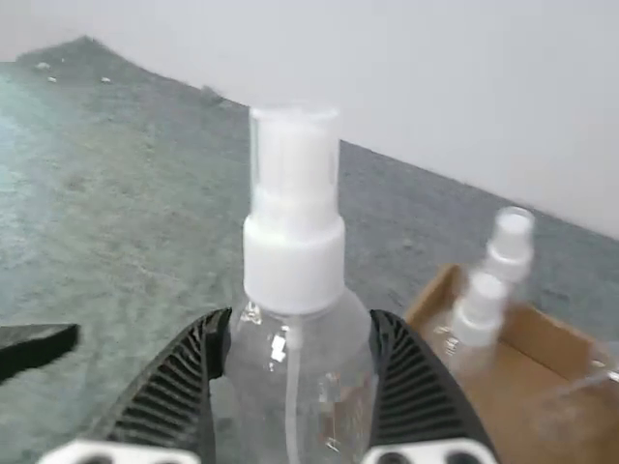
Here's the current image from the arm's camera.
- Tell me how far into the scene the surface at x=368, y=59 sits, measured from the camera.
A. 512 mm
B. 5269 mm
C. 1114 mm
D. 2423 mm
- A
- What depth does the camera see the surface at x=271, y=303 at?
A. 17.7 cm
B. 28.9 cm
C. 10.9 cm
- C
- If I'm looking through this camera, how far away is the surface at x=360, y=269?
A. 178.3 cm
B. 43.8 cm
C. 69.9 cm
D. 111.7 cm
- B
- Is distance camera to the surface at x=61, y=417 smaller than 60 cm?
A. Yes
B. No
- A
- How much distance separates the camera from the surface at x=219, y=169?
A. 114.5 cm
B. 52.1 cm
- B
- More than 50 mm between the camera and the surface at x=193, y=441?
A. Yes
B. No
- A
